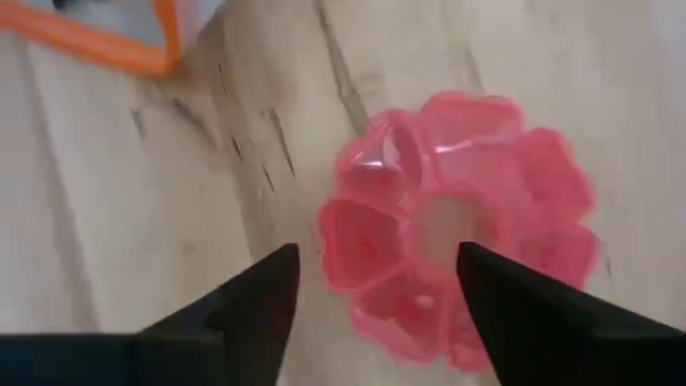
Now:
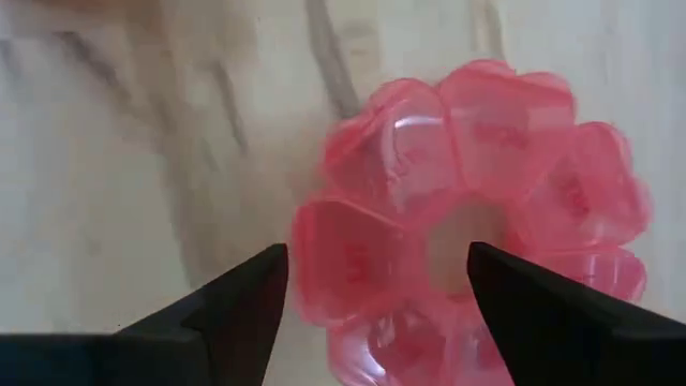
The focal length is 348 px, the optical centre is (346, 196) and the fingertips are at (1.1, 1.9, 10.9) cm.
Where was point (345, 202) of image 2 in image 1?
[354, 199]
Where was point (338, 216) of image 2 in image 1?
[350, 209]
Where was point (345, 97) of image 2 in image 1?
[363, 124]
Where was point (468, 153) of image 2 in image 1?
[443, 158]
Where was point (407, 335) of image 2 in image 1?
[408, 298]
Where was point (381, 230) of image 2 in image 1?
[383, 218]
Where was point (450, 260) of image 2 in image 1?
[437, 238]
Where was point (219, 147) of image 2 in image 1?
[273, 168]
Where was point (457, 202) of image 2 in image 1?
[437, 194]
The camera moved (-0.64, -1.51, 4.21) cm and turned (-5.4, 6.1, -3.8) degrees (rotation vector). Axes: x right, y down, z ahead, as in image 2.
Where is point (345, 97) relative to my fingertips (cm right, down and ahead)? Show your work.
In image 1: (363, 124)
Lens distortion: small
With the camera's turn undone = (363, 124) rotated by (5.4, -6.1, 3.8) degrees = (332, 89)
Parallax in x = 332 - 345 = -13 px
Pixels from centre = 332 - 346 = -14 px
Depth = (focal length * move right - pixels from centre * move ahead) / parallax = (348 * (-0.64) - (-14) * 4.21) / (-13) = (-222.72 - (-58.94)) / (-13) = -163.78 / (-13) = 12.6 cm
Right of the camera = (x - centre x) * depth / focal length = (345 - 346) * 12.6 / 348 = 0.0 cm
Down from the camera = (y - centre y) * depth / focal length = (97 - 196) * 12.6 / 348 = -3.6 cm
From the fingertips = (right, down, depth) - fingertips = (0.0, -3.6, 12.6) - (1.1, 1.9, 10.9) = (-1.1, -5.5, 1.7) cm
Would the fingertips close on that exact spot? no
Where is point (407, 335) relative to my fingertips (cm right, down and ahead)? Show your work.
In image 1: (408, 298)
Lens distortion: small
With the camera's turn undone = (408, 298) rotated by (5.4, -6.1, 3.8) degrees = (364, 265)
Parallax in y = 265 - 335 = -70 px
Pixels from centre = 265 - 196 = 69 px
Depth = (focal length * move down - pixels from centre * move ahead) / parallax = (348 * (-1.51) - 69 * 4.21) / (-70) = (-525.48 - 290.49) / (-70) = -815.97 / (-70) = 11.7 cm
Right of the camera = (x - centre x) * depth / focal length = (407 - 346) * 11.7 / 348 = 2.1 cm
Down from the camera = (y - centre y) * depth / focal length = (335 - 196) * 11.7 / 348 = 4.7 cm
From the fingertips = (right, down, depth) - fingertips = (2.1, 4.7, 11.7) - (1.1, 1.9, 10.9) = (1.0, 2.8, 0.8) cm
Would the fingertips close on that exact spot? no
